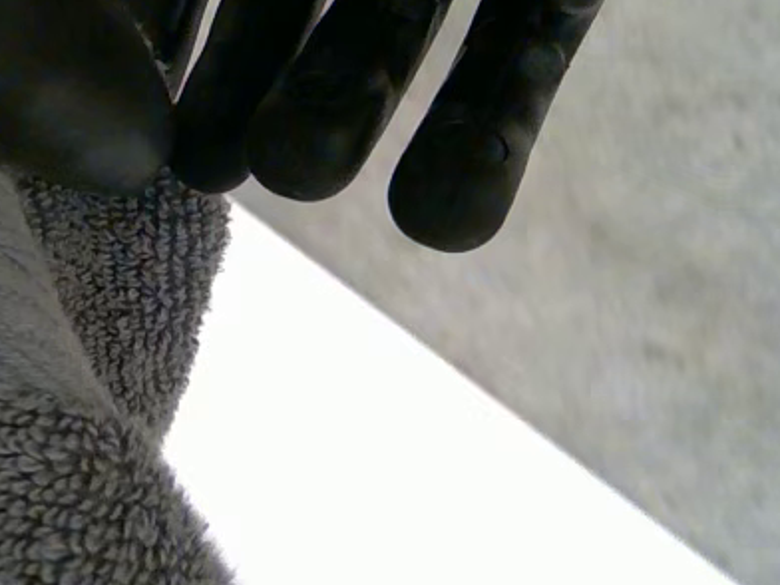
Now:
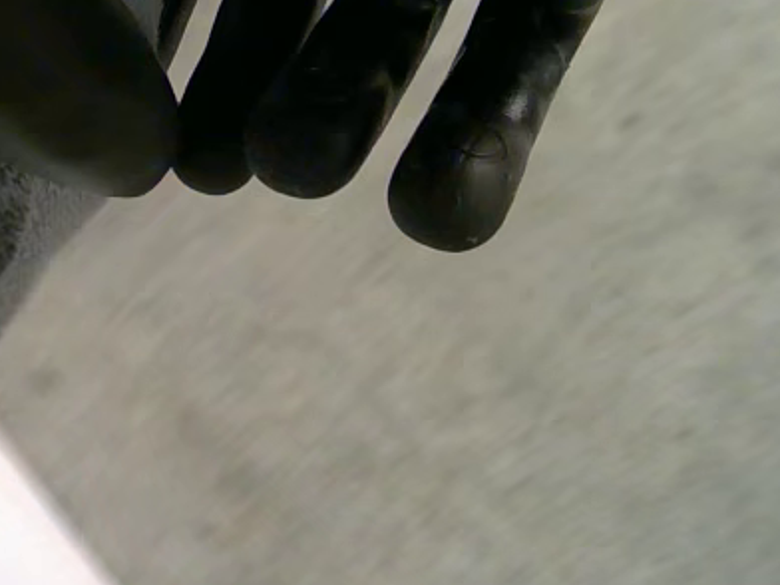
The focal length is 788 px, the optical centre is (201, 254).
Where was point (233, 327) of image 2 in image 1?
[634, 109]
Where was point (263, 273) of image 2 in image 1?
[659, 35]
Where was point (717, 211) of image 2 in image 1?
out of view
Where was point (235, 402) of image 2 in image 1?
[657, 196]
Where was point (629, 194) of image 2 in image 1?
out of view
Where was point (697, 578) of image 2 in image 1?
out of view
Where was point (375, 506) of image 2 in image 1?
out of view
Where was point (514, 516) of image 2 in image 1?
out of view
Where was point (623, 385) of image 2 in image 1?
out of view
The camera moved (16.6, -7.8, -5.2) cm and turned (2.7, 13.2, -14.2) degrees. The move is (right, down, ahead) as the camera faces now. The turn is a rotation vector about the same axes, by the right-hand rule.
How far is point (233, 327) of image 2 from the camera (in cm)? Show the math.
Match in image 1: (634, 109)
Lens distortion: small
Without the rotation = (634, 109) rotated by (-2.7, -13.2, 14.2) degrees = (436, 237)
Shift in x = 436 − 233 = 203 px
Pixels from centre = 436 − 201 = 235 px
Depth = (focal length × move right − pixels from centre × move ahead) / shift = (788 × 16.6 − 235 × (-5.2)) / 203 = (13080.8 − (-1222)) / 203 = 14302.8 / 203 = 70.5 cm
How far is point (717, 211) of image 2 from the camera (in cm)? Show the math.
Match in image 1: out of view, so can't triangulate
Estimated depth ≈ 59.0 cm
